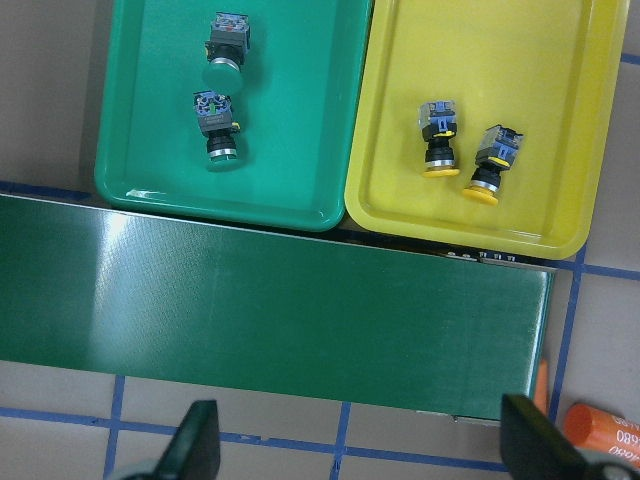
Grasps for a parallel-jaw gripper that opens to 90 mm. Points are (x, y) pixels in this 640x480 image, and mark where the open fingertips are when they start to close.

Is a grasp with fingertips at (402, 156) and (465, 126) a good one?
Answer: Yes

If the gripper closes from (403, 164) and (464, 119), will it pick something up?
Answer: Yes

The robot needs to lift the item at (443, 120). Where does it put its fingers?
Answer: [[410, 143], [458, 140]]

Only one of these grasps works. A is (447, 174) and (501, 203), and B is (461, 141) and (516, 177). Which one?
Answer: B

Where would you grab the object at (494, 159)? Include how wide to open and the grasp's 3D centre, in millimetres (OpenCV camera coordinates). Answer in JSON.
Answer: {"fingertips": [[464, 156], [507, 175]], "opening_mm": 53, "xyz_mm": [177, -80, 502]}

